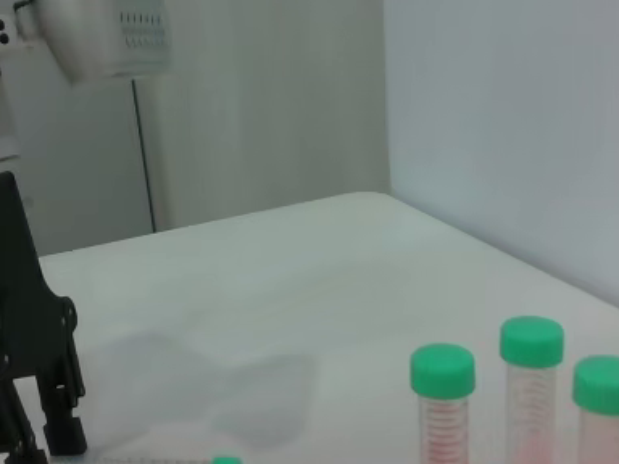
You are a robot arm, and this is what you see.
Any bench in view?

yes

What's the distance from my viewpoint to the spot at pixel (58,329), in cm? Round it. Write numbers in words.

forty-eight centimetres

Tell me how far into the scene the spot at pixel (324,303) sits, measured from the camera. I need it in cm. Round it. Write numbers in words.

seventy-one centimetres

